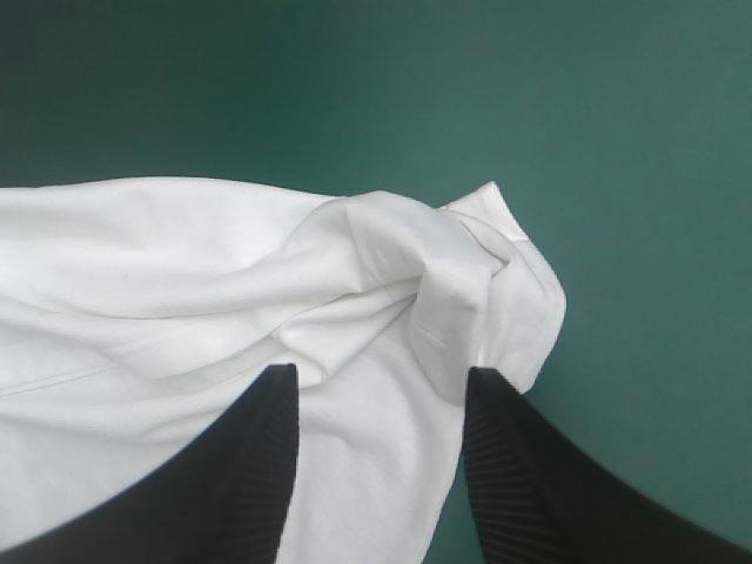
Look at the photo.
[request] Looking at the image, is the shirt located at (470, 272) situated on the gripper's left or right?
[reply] The side of the gripper that the shirt located at (470, 272) is on is the right.
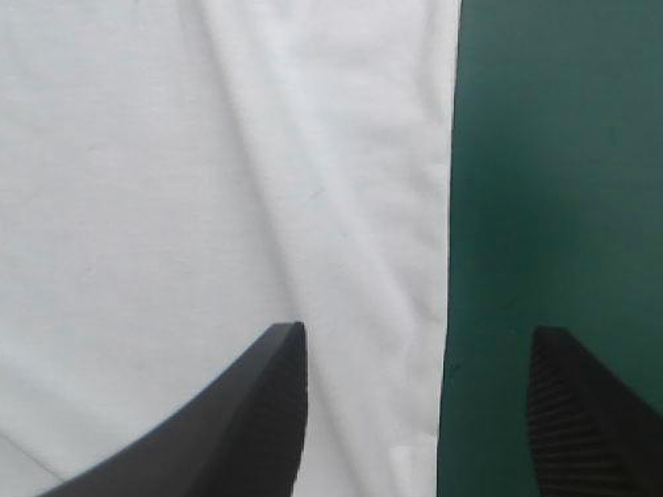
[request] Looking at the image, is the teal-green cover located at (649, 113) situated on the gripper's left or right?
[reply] The side of the gripper that the teal-green cover located at (649, 113) is on is the right.
